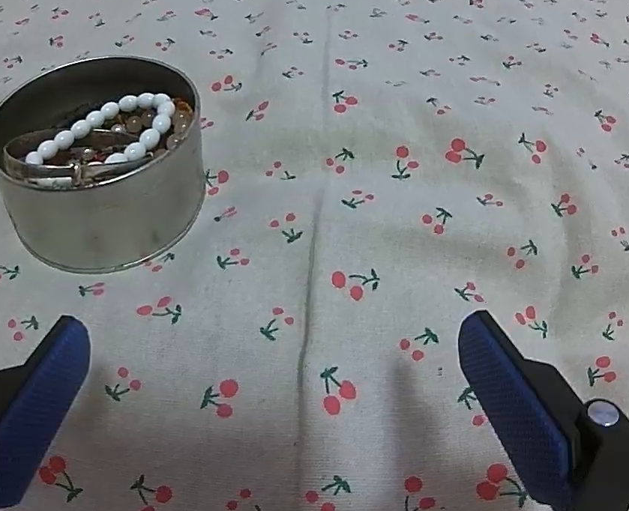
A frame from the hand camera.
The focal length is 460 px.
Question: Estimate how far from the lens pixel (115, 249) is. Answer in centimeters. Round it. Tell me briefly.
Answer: 17cm or so.

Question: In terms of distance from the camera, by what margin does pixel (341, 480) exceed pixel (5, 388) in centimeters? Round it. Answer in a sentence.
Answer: Pixel (341, 480) is farther by 6cm.

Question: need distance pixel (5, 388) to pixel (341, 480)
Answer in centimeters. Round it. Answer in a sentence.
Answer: They're about 10cm apart.

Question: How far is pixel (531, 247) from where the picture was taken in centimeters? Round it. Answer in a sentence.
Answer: I'd estimate 18cm.

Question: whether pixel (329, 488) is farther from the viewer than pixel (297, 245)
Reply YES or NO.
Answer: NO

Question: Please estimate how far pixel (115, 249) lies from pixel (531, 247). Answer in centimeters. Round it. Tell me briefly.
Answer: Somewhere around 17cm.

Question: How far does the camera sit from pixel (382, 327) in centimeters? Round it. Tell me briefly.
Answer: Looks like 16cm.

